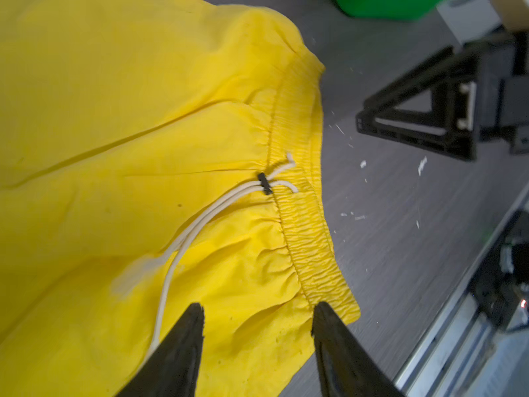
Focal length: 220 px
the bright yellow cloth shorts at [108, 110] in-plane fingertip correction - left: 145mm and up: 55mm
the white drawstring at [126, 283] horizontal side vs hand - left
the white drawstring at [126, 283] distance along gripper axis - 71mm
